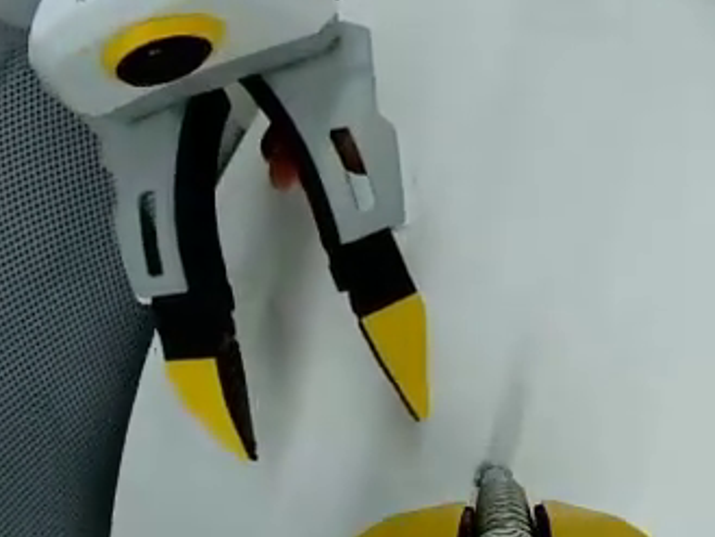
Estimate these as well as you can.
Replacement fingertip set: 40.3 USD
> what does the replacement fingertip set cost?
The replacement fingertip set costs 40.3 USD.
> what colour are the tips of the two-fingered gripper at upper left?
Yellow, with black edges
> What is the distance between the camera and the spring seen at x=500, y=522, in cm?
Roughly 9.4 cm
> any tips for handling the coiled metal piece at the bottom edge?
Grip it gently along its sides so the coils don't get bent or crushed.
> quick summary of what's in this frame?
A white and grey two-fingered gripper with yellow tips is open over a white surface, with a coiled metal piece between yellow parts at the bottom and a dark mesh-like area on the left.
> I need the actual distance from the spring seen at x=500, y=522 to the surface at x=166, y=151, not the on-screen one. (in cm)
Roughly 14.1 cm
